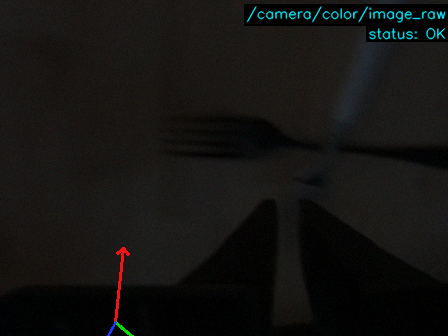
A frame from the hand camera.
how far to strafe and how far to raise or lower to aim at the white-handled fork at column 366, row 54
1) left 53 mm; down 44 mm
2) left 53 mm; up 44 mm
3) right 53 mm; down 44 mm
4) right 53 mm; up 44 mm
4)
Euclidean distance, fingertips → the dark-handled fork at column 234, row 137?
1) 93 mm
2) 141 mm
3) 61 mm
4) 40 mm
1)
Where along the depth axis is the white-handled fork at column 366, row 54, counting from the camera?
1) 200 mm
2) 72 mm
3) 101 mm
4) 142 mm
1)
